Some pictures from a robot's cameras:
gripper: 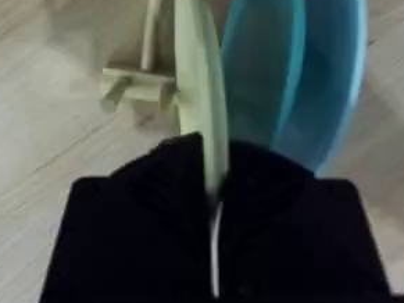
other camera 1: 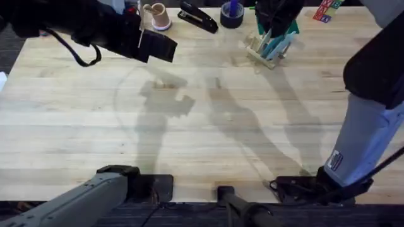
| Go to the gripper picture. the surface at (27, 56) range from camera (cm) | 29.9 |
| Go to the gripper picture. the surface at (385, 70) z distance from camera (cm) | 30.5 |
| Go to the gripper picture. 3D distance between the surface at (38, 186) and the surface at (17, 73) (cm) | 7.4 |
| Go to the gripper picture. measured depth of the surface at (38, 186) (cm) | 32.8 |
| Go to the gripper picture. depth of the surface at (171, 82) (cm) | 29.8 |
